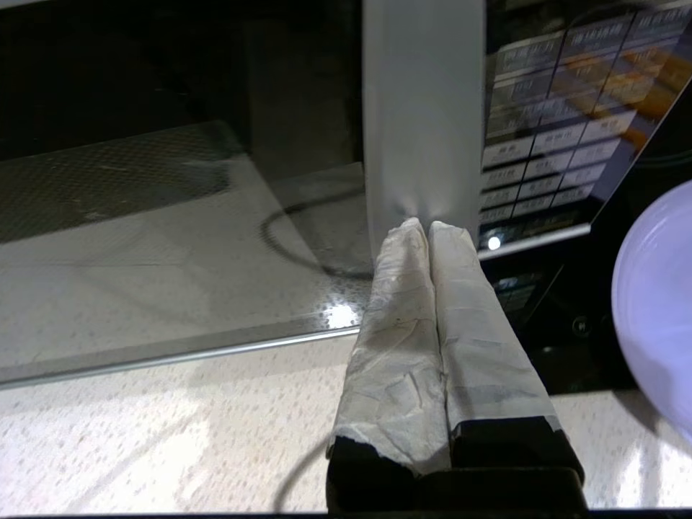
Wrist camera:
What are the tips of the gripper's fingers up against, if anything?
They are at the grey vertical strip on the front of the dark, glossy appliance.
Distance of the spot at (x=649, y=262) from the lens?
29.7 cm
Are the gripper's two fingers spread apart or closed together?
Closed together
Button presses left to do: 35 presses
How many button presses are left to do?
35 presses
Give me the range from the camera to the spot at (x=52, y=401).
36.3 cm
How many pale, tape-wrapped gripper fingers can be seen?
Two
